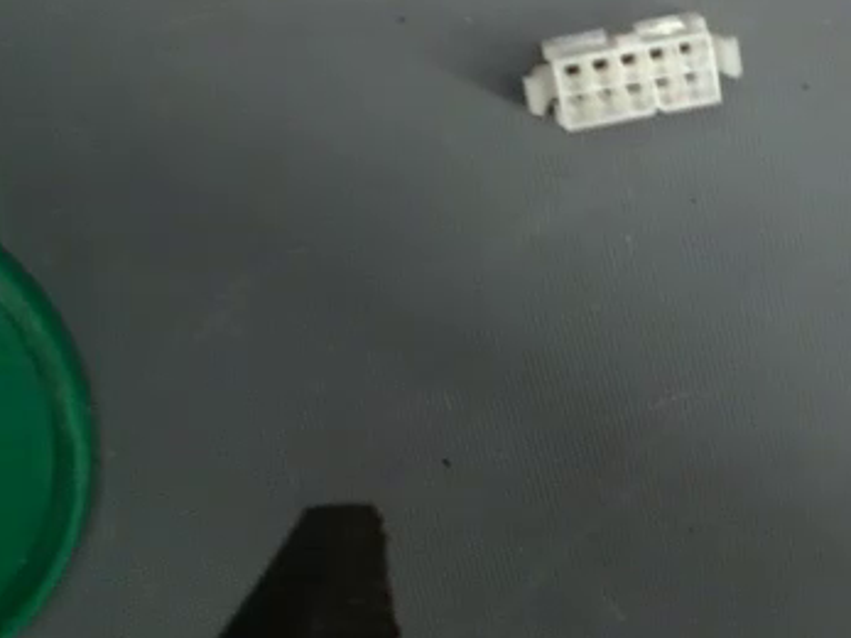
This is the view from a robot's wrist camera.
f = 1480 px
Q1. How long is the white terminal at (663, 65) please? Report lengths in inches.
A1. 1.2 in

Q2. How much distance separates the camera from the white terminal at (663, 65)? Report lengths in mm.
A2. 206 mm

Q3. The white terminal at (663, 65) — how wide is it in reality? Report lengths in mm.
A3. 12 mm

